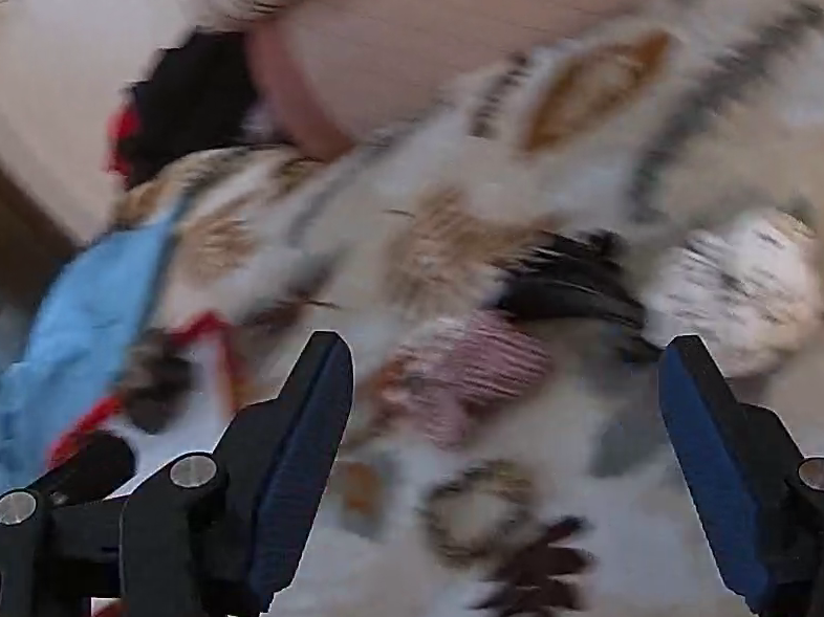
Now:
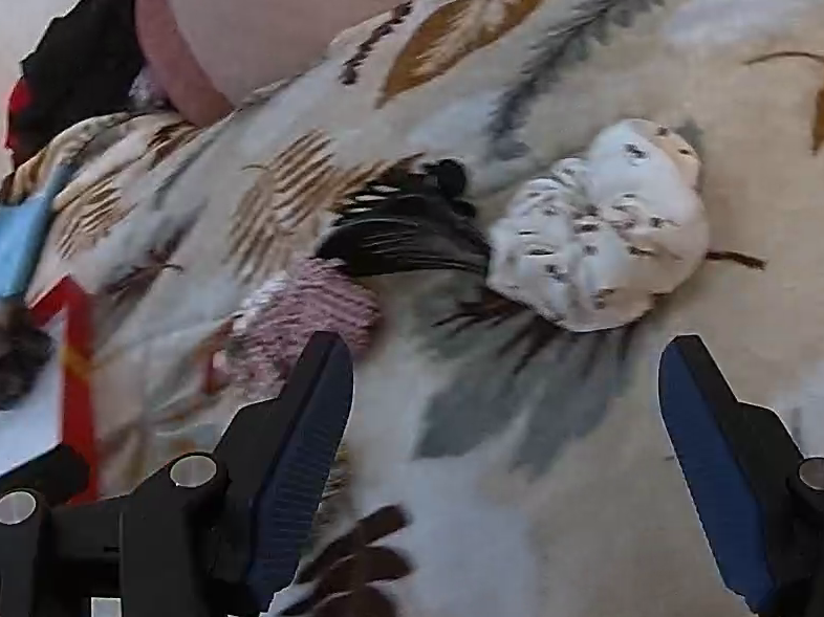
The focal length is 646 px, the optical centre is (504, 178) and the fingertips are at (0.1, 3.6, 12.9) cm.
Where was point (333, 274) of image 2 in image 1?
[505, 325]
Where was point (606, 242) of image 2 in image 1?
[741, 308]
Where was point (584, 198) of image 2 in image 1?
[722, 271]
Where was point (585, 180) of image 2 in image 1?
[723, 256]
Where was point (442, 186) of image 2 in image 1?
[601, 252]
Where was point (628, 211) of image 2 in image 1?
[759, 283]
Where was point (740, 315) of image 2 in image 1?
out of view
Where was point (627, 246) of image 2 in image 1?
[759, 312]
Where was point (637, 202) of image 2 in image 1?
[766, 276]
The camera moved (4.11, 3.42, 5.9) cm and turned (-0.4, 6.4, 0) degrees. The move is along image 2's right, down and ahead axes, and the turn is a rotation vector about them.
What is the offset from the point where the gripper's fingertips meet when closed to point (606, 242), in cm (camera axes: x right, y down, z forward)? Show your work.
In image 1: (741, 308)
Lens distortion: too large to triangulate
Depth: about 20.9 cm
Right of the camera = (x - centre x) * depth / focal length = (606 - 504) * 20.9 / 646 = 3.3 cm
Down from the camera = (y - centre y) * depth / focal length = (242 - 178) * 20.9 / 646 = 2.1 cm
From the fingertips = (right, down, depth) - fingertips = (3.3, 2.1, 20.9) - (0.1, 3.6, 12.9) = (3.2, -1.5, 8.0) cm
Between the fingers? no
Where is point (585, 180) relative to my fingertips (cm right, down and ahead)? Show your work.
In image 1: (723, 256)
Lens distortion: small
Without the rotation = (723, 256) rotated by (0.4, -6.4, 0) degrees = (645, 249)
Parallax in y = 249 - 180 = 69 px
Pixels from centre = 249 - 178 = 71 px
Depth = (focal length * move down - pixels from centre * move ahead) / parallax = (646 * 3.42 - 71 * 5.9) / 69 = (2209.32 - 418.9) / 69 = 1790.42 / 69 = 25.9 cm
Right of the camera = (x - centre x) * depth / focal length = (585 - 504) * 25.9 / 646 = 3.2 cm
Down from the camera = (y - centre y) * depth / focal length = (180 - 178) * 25.9 / 646 = 0.1 cm
From the fingertips = (right, down, depth) - fingertips = (3.2, 0.1, 25.9) - (0.1, 3.6, 12.9) = (3.1, -3.5, 13.0) cm
Between the fingers? no
